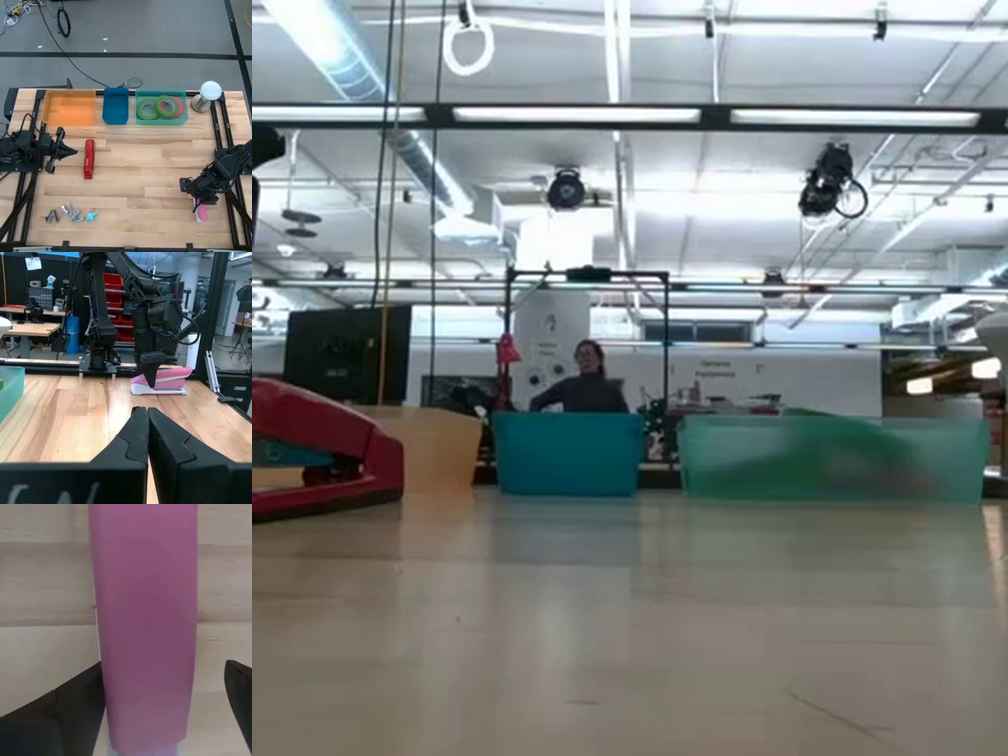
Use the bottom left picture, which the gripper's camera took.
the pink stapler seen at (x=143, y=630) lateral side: Left.
